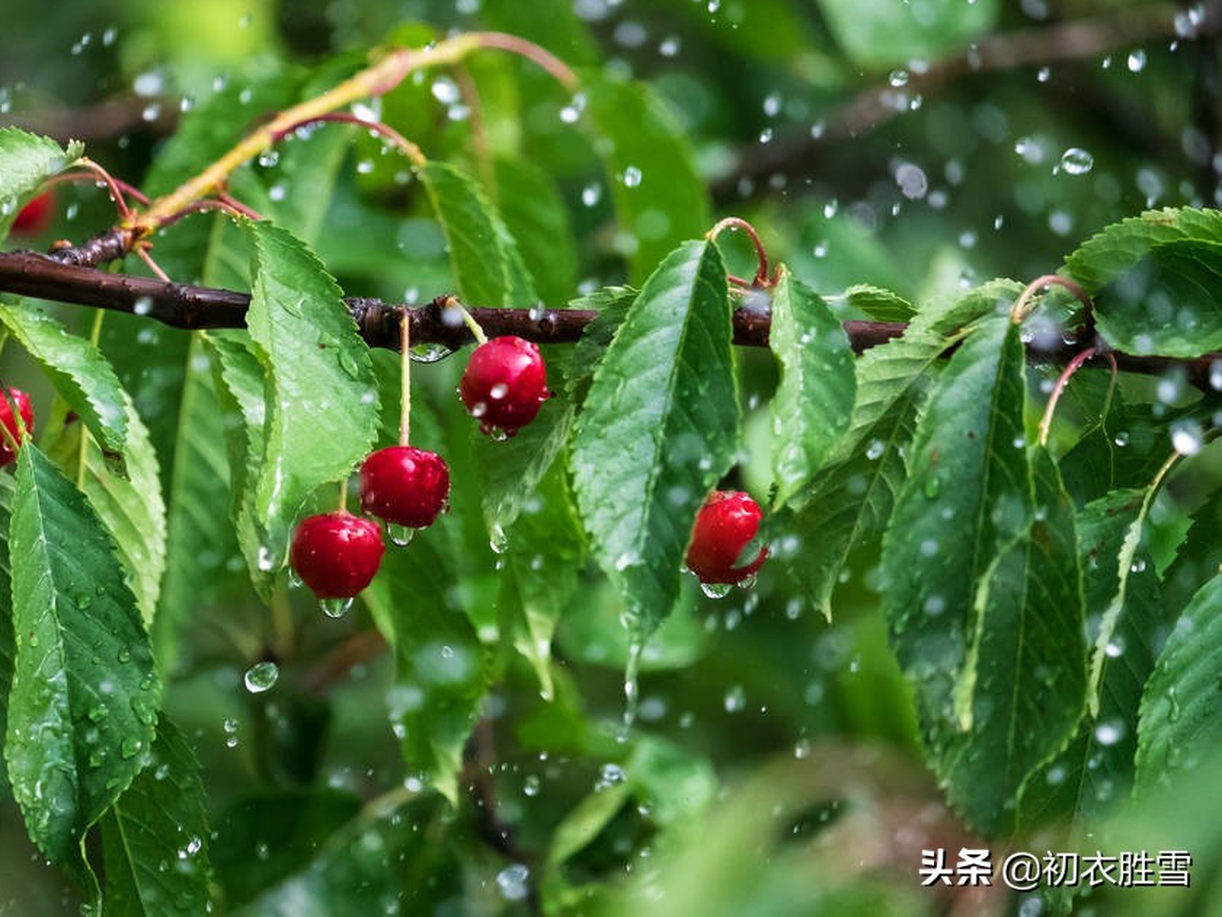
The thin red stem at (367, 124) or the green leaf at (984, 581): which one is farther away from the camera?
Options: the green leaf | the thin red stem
the thin red stem
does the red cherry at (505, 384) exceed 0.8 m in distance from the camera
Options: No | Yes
No
